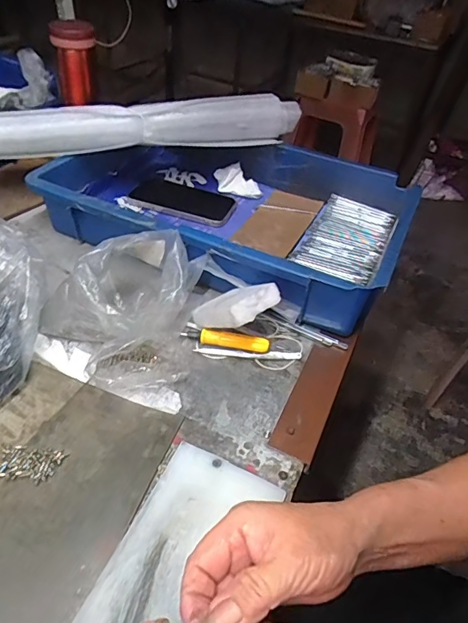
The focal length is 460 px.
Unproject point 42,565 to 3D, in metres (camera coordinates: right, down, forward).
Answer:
(-0.130, 0.172, 0.309)

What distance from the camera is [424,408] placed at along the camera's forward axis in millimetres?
1168

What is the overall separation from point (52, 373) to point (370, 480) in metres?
0.841

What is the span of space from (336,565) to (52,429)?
0.826 feet

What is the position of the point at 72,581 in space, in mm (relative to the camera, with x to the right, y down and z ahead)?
(-107, 179, 301)

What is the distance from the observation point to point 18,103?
64.5 centimetres

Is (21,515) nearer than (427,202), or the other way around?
(21,515)

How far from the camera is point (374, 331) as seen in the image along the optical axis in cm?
138.8

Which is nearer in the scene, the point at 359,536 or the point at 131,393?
the point at 359,536

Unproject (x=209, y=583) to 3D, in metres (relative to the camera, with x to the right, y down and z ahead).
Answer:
(-0.013, 0.146, 0.244)

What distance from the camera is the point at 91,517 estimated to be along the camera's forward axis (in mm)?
333

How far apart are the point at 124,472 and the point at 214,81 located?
7.290ft

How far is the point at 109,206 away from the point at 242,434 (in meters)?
0.284

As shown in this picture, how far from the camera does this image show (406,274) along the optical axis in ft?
4.989

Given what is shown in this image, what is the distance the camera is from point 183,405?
411 millimetres

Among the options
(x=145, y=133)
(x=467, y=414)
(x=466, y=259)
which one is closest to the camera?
(x=145, y=133)

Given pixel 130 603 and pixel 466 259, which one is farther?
pixel 466 259

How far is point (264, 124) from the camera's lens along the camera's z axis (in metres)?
0.619

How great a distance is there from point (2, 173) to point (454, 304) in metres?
1.400

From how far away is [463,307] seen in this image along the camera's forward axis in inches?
59.82

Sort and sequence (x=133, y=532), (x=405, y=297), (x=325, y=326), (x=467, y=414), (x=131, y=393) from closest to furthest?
(x=133, y=532), (x=131, y=393), (x=325, y=326), (x=467, y=414), (x=405, y=297)

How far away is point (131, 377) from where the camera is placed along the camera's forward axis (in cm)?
41.3

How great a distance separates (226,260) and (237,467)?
208mm
